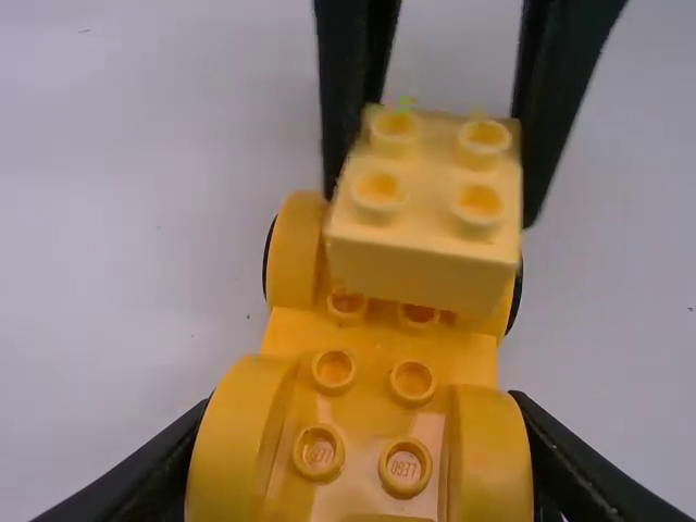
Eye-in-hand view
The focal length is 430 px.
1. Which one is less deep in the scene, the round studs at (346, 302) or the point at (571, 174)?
the round studs at (346, 302)
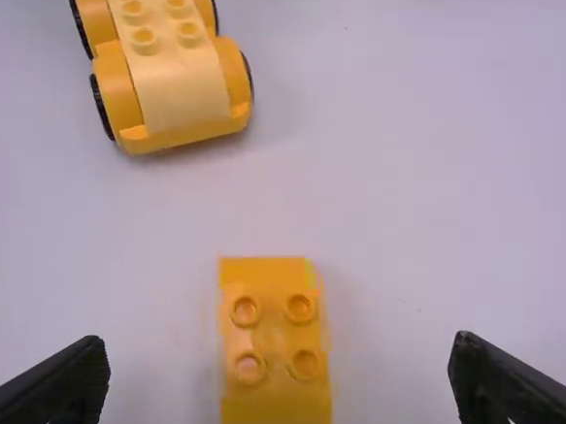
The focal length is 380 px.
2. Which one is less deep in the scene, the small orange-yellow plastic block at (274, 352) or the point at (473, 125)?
the small orange-yellow plastic block at (274, 352)
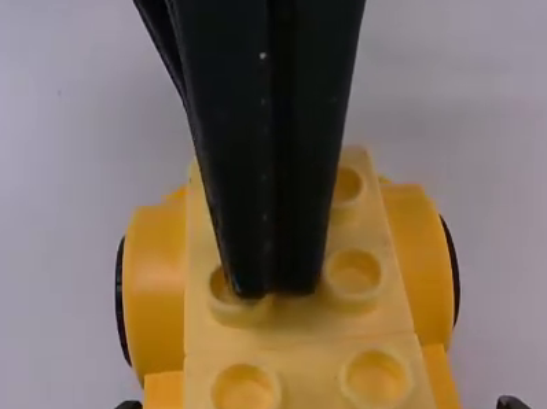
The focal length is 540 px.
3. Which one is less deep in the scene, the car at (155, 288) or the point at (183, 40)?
the point at (183, 40)
